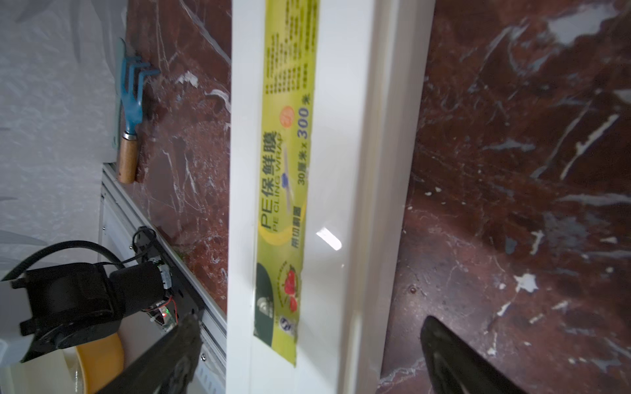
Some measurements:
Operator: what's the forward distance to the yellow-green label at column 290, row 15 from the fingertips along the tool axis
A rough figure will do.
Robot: About 5 centimetres, forward only.
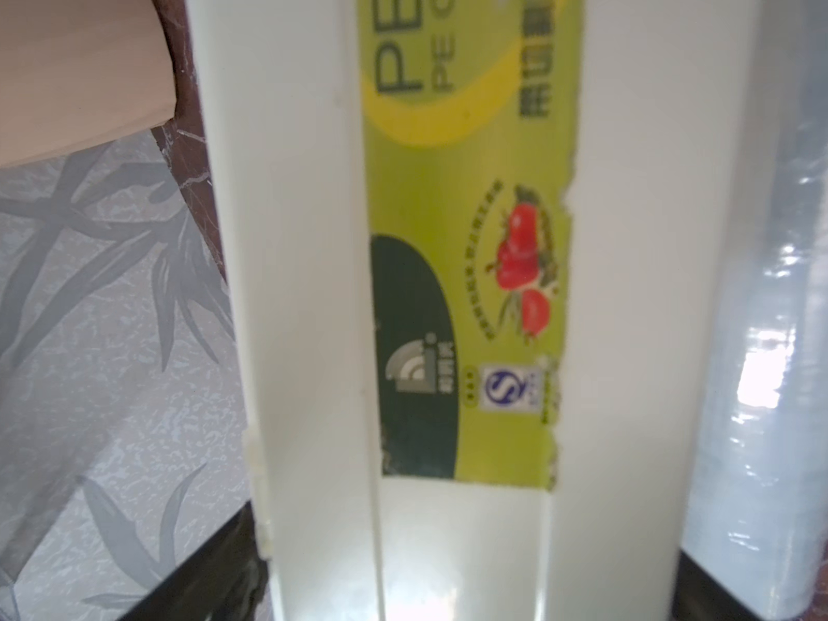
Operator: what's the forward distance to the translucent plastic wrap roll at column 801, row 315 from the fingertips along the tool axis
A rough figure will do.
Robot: About 4 centimetres, forward only.
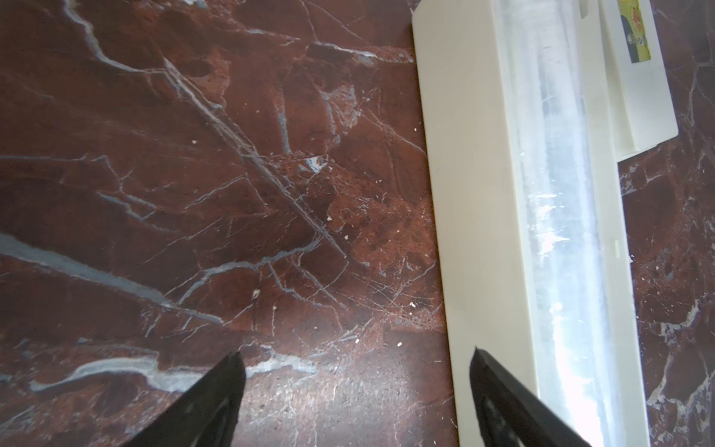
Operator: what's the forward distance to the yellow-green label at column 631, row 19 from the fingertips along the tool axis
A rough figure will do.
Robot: About 21 centimetres, forward only.
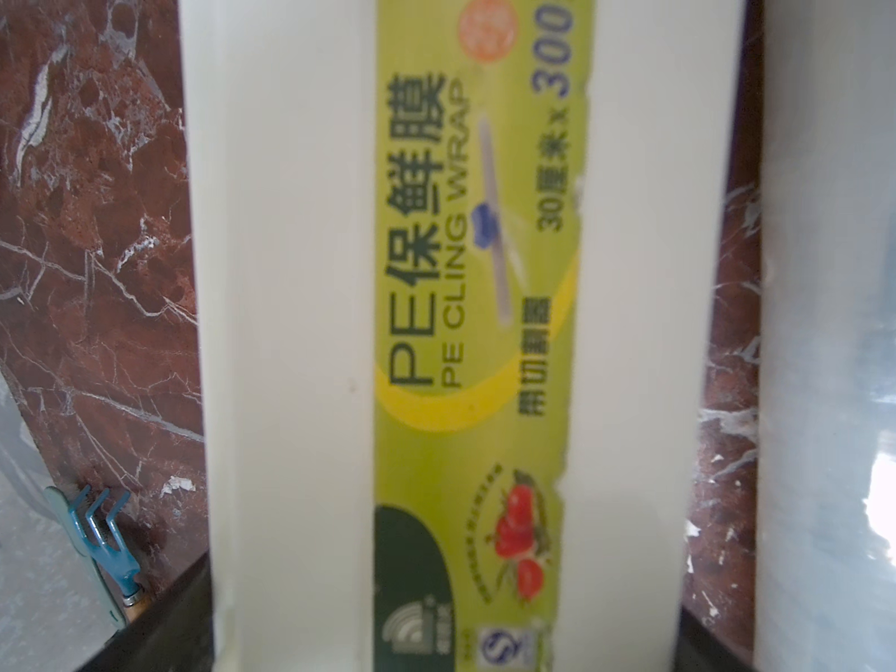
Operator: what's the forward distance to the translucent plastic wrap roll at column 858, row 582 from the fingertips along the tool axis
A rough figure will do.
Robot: About 4 centimetres, forward only.
